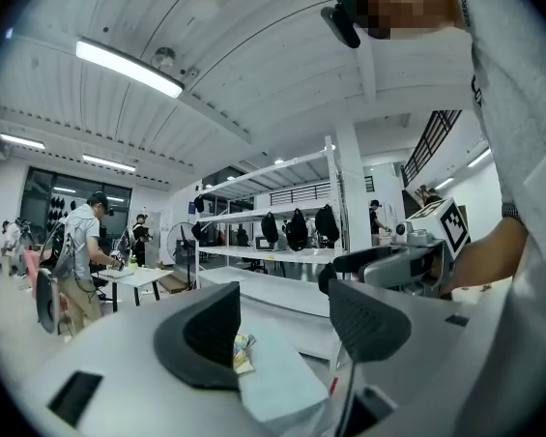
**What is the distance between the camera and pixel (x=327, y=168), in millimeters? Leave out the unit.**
1343

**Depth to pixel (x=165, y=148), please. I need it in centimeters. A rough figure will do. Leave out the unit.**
241

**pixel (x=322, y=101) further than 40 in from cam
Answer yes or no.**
yes

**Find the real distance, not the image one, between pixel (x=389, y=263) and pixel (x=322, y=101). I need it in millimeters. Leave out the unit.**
2120

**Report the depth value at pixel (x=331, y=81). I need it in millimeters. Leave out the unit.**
1185

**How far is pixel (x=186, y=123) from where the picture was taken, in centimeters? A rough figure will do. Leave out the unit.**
184

